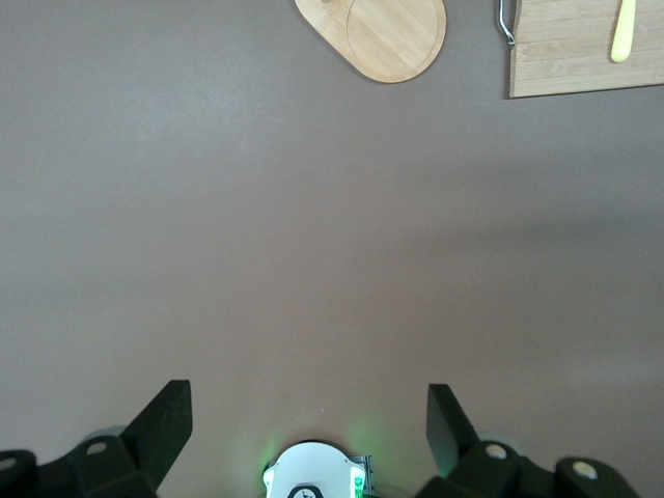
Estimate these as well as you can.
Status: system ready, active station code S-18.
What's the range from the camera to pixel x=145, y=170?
60 cm
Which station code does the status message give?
The status message gives station code S-18.
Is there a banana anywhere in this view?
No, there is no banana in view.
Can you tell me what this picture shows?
A plain greyish surface with two light wooden boards along the top edge, one with a pale yellow-green utensil on it, and black gripper parts along the bottom beside a white device with green lights.
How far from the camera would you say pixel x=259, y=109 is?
57 cm
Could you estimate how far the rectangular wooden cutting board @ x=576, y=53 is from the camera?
52 cm
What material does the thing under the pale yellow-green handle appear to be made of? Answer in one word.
Wood
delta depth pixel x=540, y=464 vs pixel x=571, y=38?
21 cm
